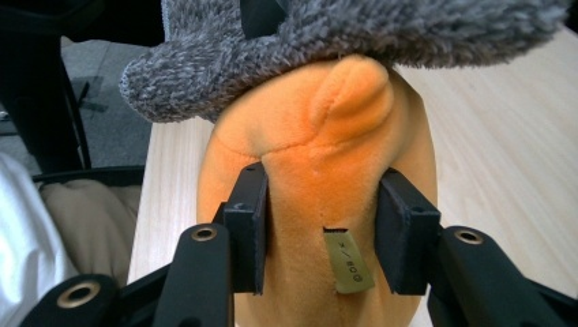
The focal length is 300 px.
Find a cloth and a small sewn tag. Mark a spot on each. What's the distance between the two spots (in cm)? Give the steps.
Cloth: at (355, 33), depth ≈ 8.1 cm
Small sewn tag: at (348, 263), depth ≈ 8.1 cm
Offset in the image plane ≈ 6.3 cm
Depth offset = 8.1 − 8.1 = 0.0 cm
Straight-line distance = √(offset in the image plane² + depth offset²) = √(6.3² + 0.0²) = 6.3 cm
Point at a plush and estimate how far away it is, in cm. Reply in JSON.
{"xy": [321, 136], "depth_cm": 7.5}
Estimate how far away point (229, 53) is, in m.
0.11
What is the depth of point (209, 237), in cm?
6.6
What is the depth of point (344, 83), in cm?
8.5
